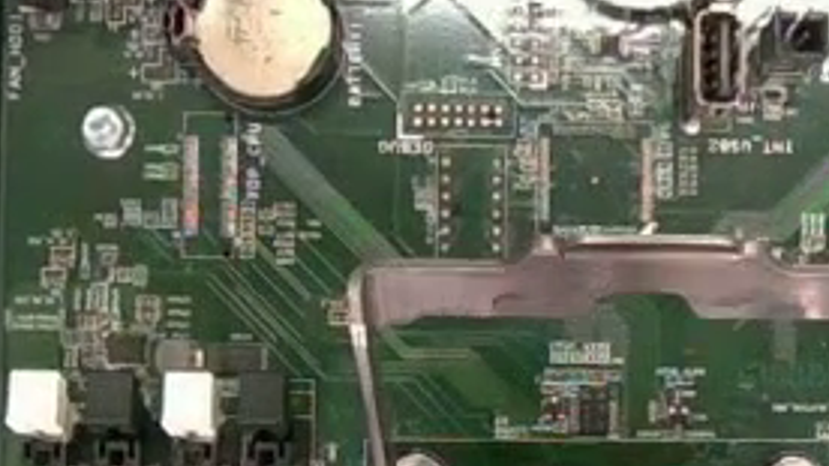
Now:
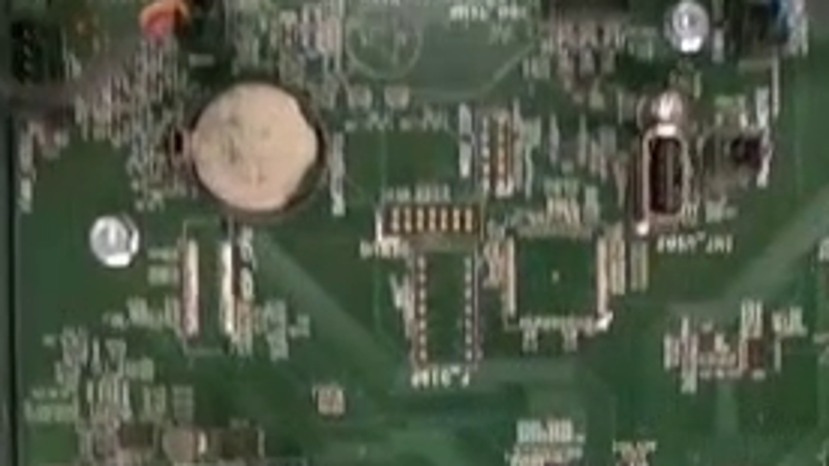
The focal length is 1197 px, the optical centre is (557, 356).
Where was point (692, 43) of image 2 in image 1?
out of view
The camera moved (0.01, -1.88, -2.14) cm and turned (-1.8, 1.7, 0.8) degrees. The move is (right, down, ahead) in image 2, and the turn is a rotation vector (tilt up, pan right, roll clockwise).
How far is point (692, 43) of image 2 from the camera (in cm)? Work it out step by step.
Match in image 1: out of view, so can't triangulate
Depth ≈ 19.9 cm
